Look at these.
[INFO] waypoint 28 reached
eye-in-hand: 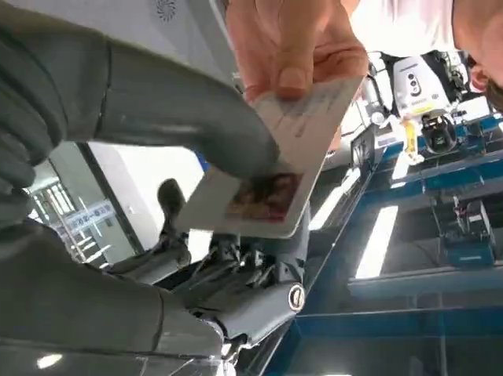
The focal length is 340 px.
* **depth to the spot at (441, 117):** 2.0 m.
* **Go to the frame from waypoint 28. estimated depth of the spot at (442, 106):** 1.8 m.
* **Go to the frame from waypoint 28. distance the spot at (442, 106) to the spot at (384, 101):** 0.4 m.
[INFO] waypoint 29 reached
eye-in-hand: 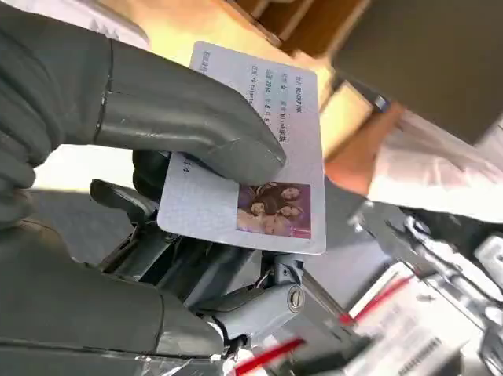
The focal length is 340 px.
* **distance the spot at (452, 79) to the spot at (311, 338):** 1.4 m.
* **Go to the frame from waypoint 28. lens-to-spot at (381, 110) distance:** 2.1 m.
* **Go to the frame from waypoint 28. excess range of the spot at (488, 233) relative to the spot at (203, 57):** 0.5 m.
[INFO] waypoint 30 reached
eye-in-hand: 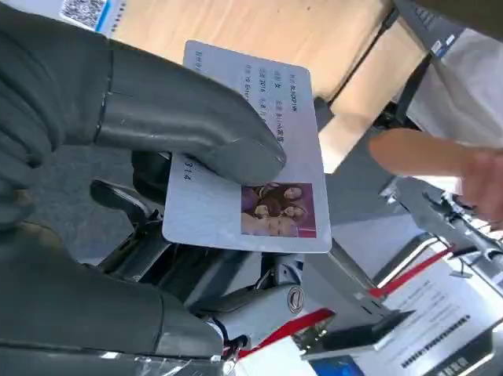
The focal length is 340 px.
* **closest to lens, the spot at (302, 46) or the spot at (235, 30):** The spot at (235, 30).
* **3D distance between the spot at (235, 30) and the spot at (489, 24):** 0.2 m.
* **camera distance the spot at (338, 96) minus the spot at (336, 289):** -0.9 m.
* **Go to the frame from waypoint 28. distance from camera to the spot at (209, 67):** 1.5 m.
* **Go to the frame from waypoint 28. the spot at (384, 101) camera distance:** 2.1 m.
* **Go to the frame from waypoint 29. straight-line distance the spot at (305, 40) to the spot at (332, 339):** 1.5 m.
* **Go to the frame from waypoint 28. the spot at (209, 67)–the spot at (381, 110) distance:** 1.2 m.
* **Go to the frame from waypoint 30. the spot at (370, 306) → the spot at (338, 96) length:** 1.2 m.
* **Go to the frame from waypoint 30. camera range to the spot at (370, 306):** 1.4 m.
